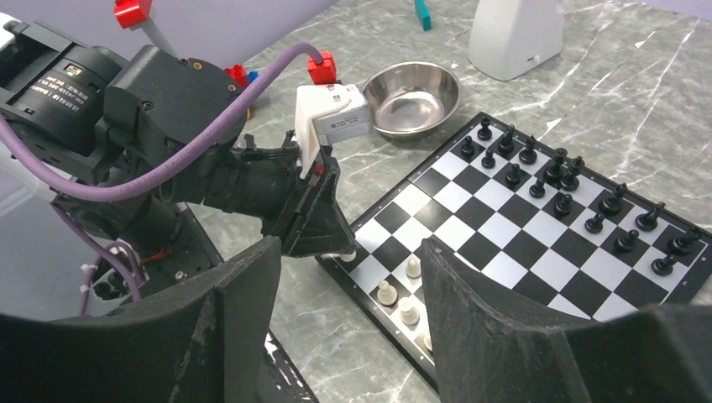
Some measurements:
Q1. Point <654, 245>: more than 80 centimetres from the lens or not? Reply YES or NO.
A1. NO.

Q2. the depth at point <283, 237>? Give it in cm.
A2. About 30.1 centimetres.

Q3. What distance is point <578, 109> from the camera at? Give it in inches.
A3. About 18.3 inches.

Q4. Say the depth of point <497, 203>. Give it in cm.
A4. About 39.7 centimetres.

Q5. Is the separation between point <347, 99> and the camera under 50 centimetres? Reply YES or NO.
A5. YES.

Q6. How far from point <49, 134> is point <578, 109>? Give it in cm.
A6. About 53.2 centimetres.

